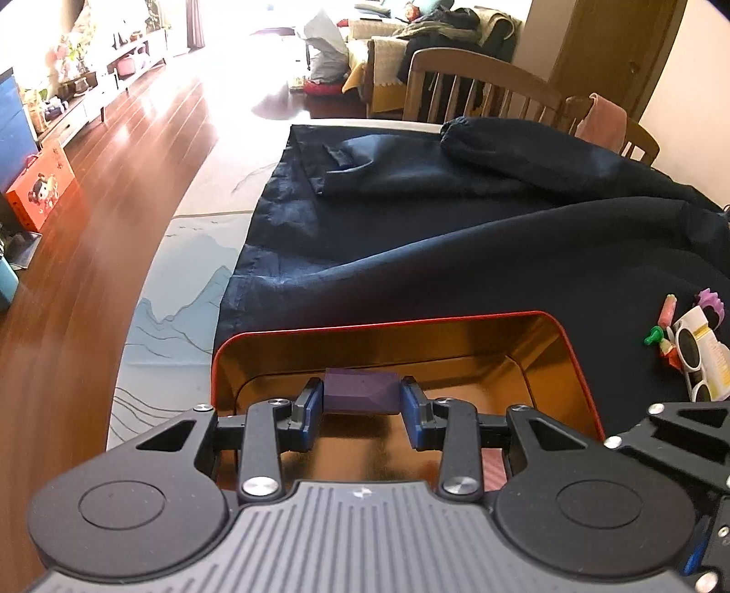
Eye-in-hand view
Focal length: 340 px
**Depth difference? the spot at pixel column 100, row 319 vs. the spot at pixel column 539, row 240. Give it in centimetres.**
roughly 75.4 cm

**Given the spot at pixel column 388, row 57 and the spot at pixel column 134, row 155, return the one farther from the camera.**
the spot at pixel column 134, row 155

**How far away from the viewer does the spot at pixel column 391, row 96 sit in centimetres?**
roughly 159.0 cm

